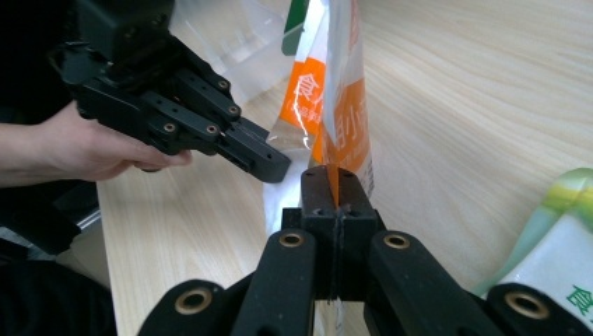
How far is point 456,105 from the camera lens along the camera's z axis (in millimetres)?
255

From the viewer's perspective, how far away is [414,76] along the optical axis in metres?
0.291

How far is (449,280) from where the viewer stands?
5.7cm

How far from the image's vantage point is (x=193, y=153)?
327 millimetres

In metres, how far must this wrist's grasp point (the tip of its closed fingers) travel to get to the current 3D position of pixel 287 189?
0.065

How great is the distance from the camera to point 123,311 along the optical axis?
241 mm

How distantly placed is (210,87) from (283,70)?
0.159 m

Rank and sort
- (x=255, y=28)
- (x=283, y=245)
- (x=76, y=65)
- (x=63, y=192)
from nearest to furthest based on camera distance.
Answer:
(x=283, y=245)
(x=76, y=65)
(x=255, y=28)
(x=63, y=192)

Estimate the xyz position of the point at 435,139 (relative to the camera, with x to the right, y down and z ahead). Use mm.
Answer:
(113, -24, 244)

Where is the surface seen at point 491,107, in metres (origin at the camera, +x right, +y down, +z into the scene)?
(0.158, -0.050, 0.244)

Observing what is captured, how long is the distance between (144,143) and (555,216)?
0.224 meters

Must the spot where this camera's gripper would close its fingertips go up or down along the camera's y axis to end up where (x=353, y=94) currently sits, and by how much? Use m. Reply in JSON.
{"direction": "up", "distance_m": 0.034}

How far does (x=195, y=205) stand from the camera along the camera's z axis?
0.284m

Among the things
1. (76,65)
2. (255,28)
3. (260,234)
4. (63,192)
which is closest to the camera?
(76,65)

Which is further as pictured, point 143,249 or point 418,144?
point 143,249

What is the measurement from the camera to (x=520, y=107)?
0.235 metres

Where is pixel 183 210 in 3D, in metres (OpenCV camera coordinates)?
(-0.105, 0.039, 0.285)

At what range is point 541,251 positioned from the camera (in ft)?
0.462

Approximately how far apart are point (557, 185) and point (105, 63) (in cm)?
25.8

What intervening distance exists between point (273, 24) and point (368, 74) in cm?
18.9

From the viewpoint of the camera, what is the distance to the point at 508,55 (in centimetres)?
26.8

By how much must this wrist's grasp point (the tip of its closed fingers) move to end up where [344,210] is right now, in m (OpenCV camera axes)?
(0.004, 0.003, -0.032)

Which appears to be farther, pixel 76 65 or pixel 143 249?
pixel 143 249

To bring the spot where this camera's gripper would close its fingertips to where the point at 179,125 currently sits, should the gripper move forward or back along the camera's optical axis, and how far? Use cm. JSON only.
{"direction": "forward", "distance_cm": 5.9}

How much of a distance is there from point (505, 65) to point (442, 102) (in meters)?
0.066

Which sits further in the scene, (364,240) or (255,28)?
(255,28)

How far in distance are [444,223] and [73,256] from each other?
0.443 m
